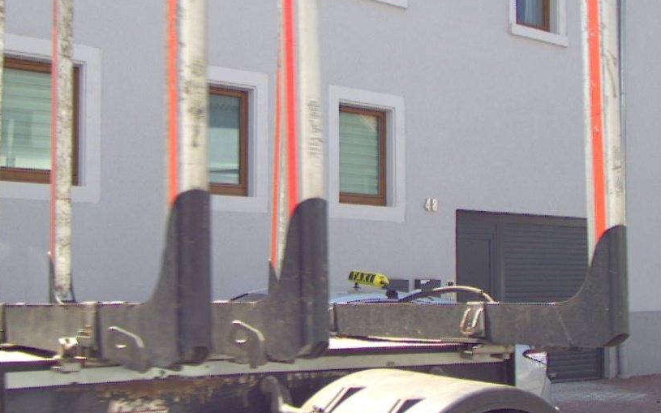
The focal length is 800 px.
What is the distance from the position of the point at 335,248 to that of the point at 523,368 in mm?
1298

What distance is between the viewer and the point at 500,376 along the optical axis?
137 inches

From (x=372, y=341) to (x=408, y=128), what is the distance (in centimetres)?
70

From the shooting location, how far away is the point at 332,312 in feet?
7.86

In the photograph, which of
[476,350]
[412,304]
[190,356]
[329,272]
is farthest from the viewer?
[476,350]

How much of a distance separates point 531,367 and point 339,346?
116 centimetres

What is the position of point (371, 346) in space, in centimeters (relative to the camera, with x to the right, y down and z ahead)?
(13, 46, 274)

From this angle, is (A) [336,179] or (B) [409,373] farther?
(B) [409,373]

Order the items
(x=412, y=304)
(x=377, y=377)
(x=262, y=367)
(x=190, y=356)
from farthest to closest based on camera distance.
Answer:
(x=377, y=377) → (x=262, y=367) → (x=190, y=356) → (x=412, y=304)

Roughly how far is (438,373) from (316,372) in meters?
0.57

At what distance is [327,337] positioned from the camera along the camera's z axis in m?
2.41

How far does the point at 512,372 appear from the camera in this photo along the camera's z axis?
11.2 feet

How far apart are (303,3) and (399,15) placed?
41 cm

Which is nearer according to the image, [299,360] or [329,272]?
[329,272]

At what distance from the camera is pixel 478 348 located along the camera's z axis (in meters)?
3.82

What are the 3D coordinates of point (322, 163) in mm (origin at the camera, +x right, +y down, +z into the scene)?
(-31, -119, 2374)

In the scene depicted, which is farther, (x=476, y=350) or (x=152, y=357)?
(x=476, y=350)

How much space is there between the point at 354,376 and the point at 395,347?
0.51 m

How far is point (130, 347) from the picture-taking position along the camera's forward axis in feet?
9.74

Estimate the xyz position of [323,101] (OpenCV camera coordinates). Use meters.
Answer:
(-0.03, -0.30, 2.43)

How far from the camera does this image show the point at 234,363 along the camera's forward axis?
118 inches

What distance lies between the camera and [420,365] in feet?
11.0

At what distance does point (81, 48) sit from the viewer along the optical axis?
433cm
